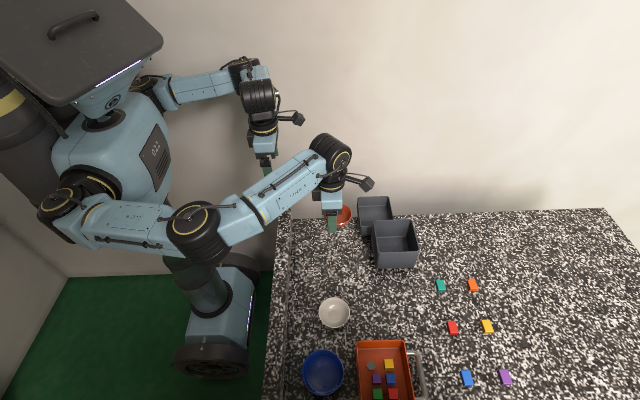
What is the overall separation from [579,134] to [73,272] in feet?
9.049

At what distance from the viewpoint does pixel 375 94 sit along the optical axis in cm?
114.6

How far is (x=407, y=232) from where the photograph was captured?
103.8 cm

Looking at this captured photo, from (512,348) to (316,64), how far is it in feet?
3.245

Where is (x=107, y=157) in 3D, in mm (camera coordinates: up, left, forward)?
(95, 474, 726)

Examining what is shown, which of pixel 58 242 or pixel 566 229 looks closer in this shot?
pixel 566 229

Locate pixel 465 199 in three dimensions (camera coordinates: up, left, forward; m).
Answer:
(0.002, -0.700, 1.566)

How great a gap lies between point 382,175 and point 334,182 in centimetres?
77.0

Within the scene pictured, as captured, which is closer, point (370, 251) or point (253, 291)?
point (370, 251)

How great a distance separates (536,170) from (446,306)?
0.901m

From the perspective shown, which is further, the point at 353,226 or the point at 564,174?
the point at 564,174

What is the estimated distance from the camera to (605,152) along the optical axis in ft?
4.454

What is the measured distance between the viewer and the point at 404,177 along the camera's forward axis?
57.11 inches

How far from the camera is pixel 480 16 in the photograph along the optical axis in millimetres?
962

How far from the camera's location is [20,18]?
0.560m

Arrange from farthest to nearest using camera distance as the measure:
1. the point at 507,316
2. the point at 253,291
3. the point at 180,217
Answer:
the point at 253,291
the point at 507,316
the point at 180,217

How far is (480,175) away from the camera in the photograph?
4.749 ft

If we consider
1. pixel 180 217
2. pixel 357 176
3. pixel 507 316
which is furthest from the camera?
pixel 357 176

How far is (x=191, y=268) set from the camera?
122.6cm

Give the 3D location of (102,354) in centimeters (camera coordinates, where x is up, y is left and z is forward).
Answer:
(-82.8, 116.5, 174.4)

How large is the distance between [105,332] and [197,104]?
4.853 feet

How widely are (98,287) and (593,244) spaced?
8.108 feet

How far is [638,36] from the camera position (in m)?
1.010
